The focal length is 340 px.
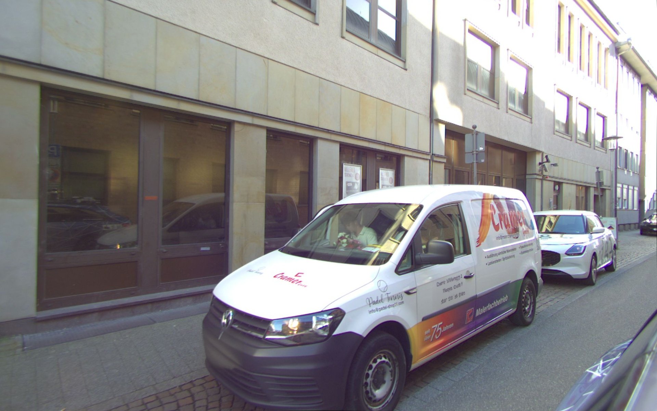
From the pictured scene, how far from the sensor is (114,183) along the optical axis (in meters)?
4.45

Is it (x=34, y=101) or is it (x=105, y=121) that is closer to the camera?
(x=34, y=101)

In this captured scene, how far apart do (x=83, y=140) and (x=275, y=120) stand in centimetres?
286

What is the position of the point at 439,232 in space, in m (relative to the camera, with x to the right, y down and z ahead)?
(1.23, 0.31, 3.63)

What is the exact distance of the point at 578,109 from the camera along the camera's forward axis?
1763 cm

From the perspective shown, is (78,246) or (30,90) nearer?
(30,90)

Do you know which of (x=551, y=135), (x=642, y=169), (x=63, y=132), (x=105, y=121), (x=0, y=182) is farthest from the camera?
(x=642, y=169)

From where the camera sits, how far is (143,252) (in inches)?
185

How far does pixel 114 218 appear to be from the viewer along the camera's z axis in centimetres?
457

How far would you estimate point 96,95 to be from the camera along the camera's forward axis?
4329mm

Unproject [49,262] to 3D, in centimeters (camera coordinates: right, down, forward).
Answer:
(-325, 69, 401)

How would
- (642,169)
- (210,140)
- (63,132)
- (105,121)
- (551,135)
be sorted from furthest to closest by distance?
(642,169)
(551,135)
(210,140)
(105,121)
(63,132)

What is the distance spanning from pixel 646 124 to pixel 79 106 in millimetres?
38146

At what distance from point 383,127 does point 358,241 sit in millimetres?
4657

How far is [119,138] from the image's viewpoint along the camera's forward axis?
14.9ft

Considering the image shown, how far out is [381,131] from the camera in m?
8.10

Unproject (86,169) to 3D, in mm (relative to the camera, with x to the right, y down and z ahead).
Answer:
(-2981, -388, 4264)

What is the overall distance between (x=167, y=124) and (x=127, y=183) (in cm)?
98

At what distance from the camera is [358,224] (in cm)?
423

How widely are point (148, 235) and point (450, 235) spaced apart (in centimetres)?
397

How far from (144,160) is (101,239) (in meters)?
1.17

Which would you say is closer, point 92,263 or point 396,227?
point 396,227

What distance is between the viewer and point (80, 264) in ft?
13.8
